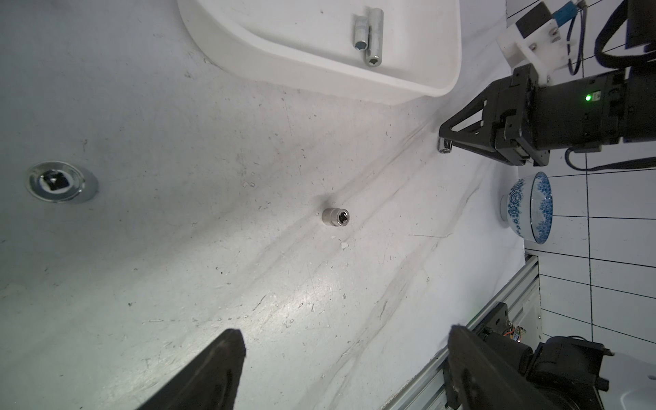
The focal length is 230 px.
Q1. What's the approach-axis offset to the blue patterned bowl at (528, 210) from the fingertips?
1. 0.275 meters 2. 0.134 meters 3. 0.564 meters
A1. 1. 0.275 meters

Q2. The blue patterned bowl sits on which side of the fingers, left or right?
1. left 2. right
A2. 2. right

